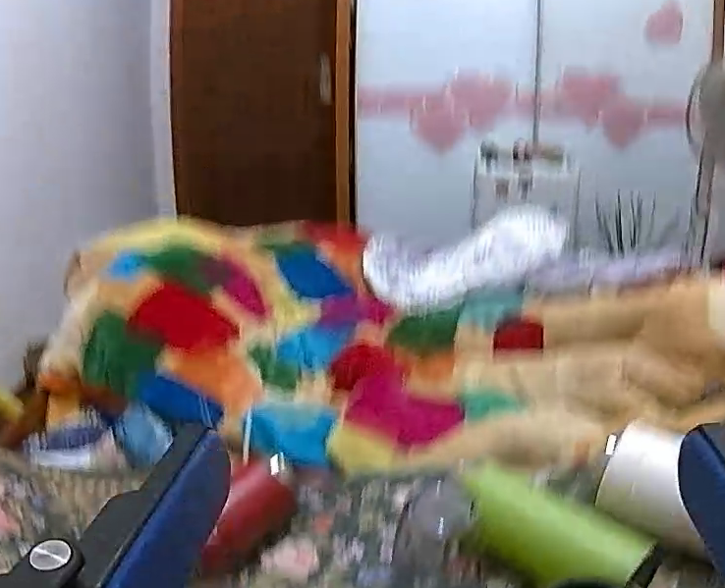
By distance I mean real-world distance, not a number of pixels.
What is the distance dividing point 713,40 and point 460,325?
1.935 metres

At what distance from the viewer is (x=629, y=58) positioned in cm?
205.9

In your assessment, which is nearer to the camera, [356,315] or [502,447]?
[502,447]

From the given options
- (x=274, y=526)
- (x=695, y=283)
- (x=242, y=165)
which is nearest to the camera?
(x=274, y=526)

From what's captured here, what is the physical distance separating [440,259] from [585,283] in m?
0.341

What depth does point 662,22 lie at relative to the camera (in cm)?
199.3

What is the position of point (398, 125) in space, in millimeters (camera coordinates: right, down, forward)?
(127, -638, 2225)

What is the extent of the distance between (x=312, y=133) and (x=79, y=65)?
1175mm

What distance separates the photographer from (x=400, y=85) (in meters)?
2.176

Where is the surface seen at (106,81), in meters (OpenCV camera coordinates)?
(-1.107, -0.865, 2.282)

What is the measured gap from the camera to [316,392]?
902 millimetres

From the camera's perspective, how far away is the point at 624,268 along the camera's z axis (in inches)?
38.06

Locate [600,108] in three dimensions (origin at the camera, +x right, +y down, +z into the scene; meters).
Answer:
(0.910, -0.722, 2.133)

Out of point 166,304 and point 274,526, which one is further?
point 166,304

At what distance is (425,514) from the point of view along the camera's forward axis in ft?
1.297

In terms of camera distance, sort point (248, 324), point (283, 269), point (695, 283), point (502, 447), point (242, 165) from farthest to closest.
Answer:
point (242, 165)
point (283, 269)
point (248, 324)
point (695, 283)
point (502, 447)

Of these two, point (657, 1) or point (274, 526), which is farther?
point (657, 1)

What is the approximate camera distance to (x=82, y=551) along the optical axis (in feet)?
0.257

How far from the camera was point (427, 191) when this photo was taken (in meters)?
2.299

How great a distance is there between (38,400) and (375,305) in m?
0.614

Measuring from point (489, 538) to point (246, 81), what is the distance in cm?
269.1

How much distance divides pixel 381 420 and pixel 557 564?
383 millimetres

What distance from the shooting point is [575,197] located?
1.921 metres
